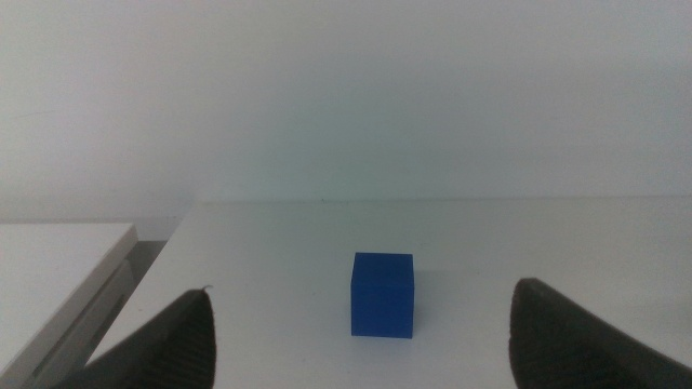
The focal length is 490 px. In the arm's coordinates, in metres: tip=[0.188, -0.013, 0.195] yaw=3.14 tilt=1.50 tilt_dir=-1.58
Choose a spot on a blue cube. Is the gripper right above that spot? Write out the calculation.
Blue cube: at (383, 294)
Spot straight below the gripper: below the image
Error right in the image: about 0.030 m
Error up in the image: about 0.219 m
Image right, in the arm's axes = (cos(yaw), sin(yaw)) = (cos(3.14), sin(3.14)) = (-1.000, 0.002)
Image up, in the arm's axes = (-sin(yaw), cos(yaw)) = (-0.002, -1.000)
Move = error right * image right + error up * image up = 0.030 * (-1.000, 0.002) + 0.219 * (-0.002, -1.000) = (-0.030, -0.219) m
Target = tip + move = (0.188, -0.013) + (-0.030, -0.219) = (0.158, -0.232) m
Distance to move = sqrt((-0.030)^2 + (-0.219)^2) = 0.221 m
Lined up (within 0.02 m)? 0.221 >= 0.02, so no
